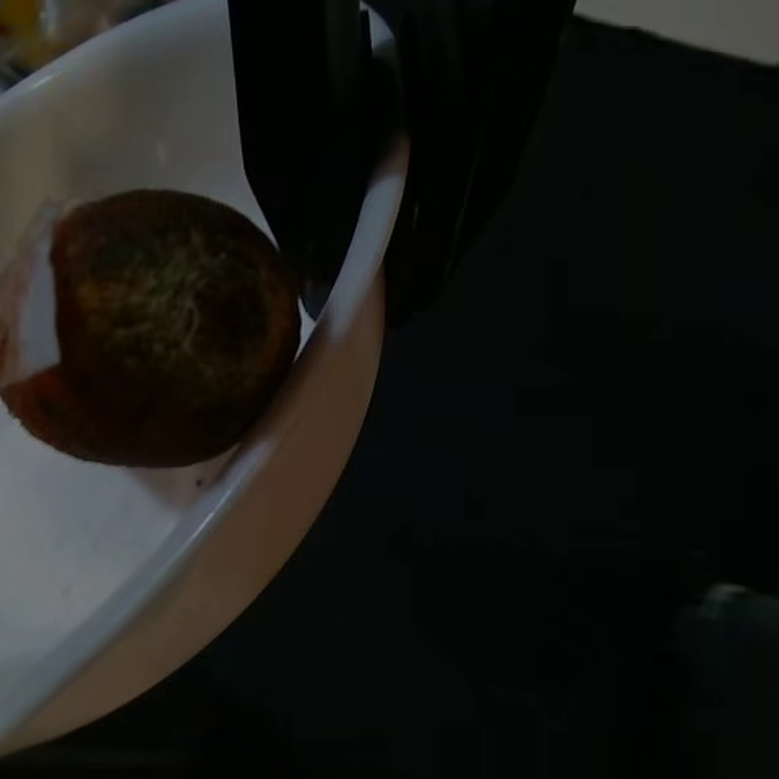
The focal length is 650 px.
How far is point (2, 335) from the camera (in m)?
0.083
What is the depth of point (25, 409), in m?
0.081
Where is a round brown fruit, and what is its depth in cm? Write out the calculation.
Location: (176, 296)
Endpoints: (97, 461), (215, 203)
Size in the image = sqrt((215 - 97)**2 + (461 - 203)**2) = 284 px
Actual size ~ 3.6 cm
Distance = focal length * actual size / size in the image = 650 * 3.6 / 284 = 8.2 cm
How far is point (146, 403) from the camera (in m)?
0.076
